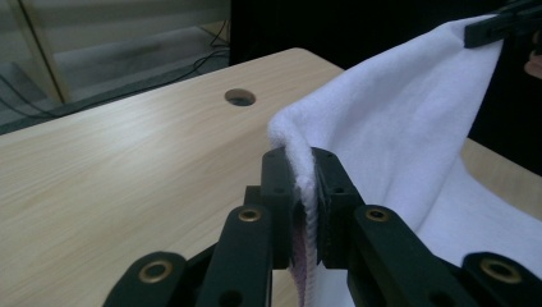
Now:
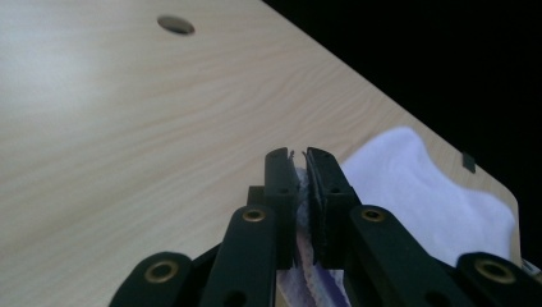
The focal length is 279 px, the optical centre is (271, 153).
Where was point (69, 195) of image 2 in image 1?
hidden
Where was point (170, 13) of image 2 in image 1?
[237, 86]
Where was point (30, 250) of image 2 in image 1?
out of view
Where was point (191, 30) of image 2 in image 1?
[252, 99]
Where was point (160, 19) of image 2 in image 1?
[226, 94]
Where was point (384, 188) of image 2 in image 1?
[457, 237]
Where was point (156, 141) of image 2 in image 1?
hidden
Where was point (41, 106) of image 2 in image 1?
[154, 197]
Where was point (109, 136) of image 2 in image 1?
[204, 216]
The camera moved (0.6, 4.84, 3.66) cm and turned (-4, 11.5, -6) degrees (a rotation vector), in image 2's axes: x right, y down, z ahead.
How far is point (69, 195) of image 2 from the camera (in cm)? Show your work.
In image 1: hidden, so can't triangulate
Depth ≈ 18.6 cm
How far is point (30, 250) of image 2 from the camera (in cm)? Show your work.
In image 1: out of view, so can't triangulate
Depth ≈ 15.9 cm
